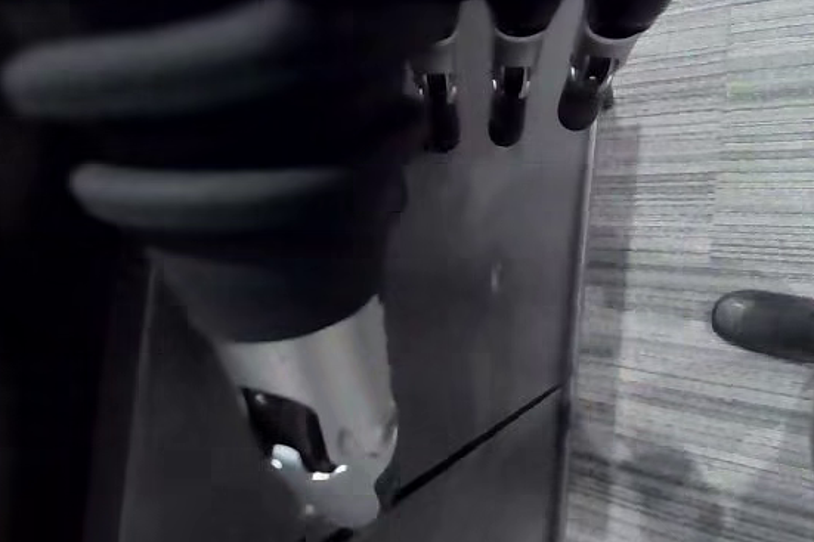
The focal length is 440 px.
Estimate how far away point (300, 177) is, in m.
0.050
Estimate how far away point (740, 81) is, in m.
0.536
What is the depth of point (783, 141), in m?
0.509
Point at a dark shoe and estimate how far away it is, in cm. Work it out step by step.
Position in the image: (764, 322)
Edge pixels: (767, 353), (777, 294)
Apparent size = sqrt((777 - 767)**2 + (353 - 294)**2) = 60 px
True size ~ 6.7 cm
Depth = focal length * true size / apparent size = 440 * 6.7 / 60 = 49.1 cm
